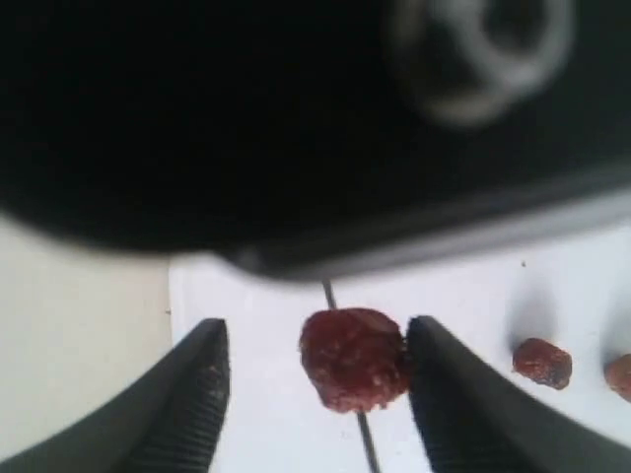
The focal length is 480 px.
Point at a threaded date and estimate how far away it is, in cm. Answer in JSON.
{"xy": [354, 357], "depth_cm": 12.3}
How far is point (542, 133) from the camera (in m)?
0.253
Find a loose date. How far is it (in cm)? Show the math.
Pixel: (543, 361)
Endpoints: (534, 381), (553, 344)
Size in the image = √((553 - 534)² + (381 - 344)²) = 42 px
Real size ≈ 2.1 cm
Distance from the camera = focal length × real size / size in the image = 480 × 2.1 / 42 = 24.0 cm
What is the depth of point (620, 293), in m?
0.269
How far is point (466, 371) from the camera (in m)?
0.088
